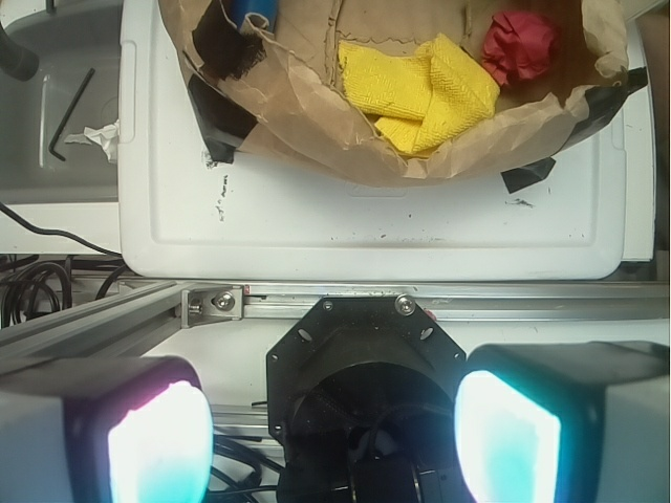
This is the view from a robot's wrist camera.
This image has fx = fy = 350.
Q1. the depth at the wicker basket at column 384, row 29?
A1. The camera can't see the wicker basket from here.

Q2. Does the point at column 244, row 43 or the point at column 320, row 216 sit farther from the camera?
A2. the point at column 320, row 216

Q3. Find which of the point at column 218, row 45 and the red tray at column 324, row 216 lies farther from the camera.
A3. There isn't a red tray in this view.

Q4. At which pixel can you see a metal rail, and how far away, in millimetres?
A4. column 440, row 302, 308 mm

